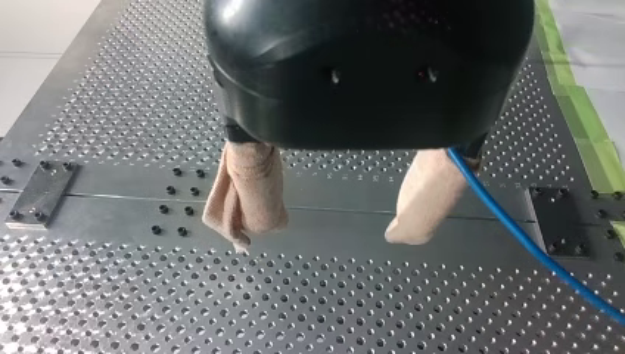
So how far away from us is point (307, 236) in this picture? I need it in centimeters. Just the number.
51.9
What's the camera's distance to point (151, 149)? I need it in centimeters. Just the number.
60.5
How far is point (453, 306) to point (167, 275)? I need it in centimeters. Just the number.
30.6
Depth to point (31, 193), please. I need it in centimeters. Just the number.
55.0
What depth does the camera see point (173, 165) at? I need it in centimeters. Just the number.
58.7
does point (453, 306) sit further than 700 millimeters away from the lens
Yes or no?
No.
